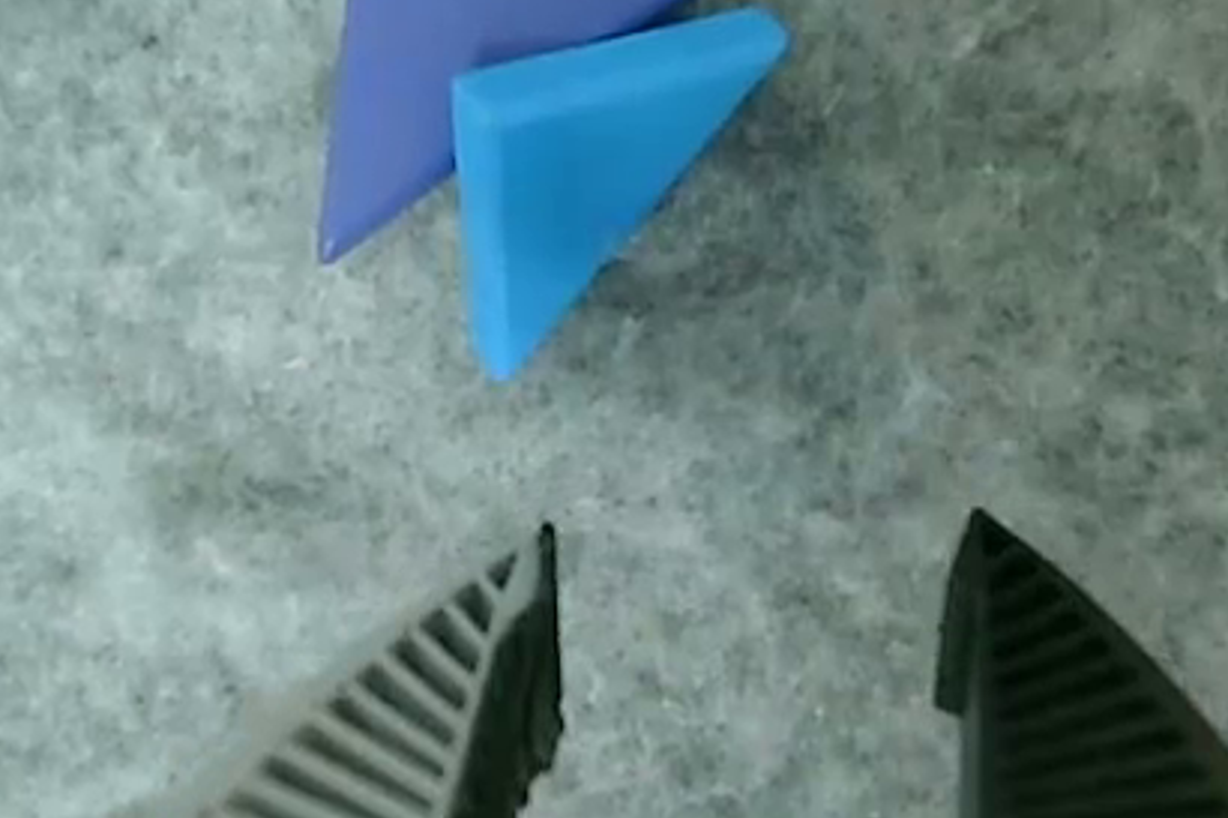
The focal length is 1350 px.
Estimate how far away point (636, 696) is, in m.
0.160
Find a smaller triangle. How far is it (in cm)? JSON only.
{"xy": [567, 160], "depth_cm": 13.4}
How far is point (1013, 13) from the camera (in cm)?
14.7
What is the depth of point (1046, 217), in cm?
15.1
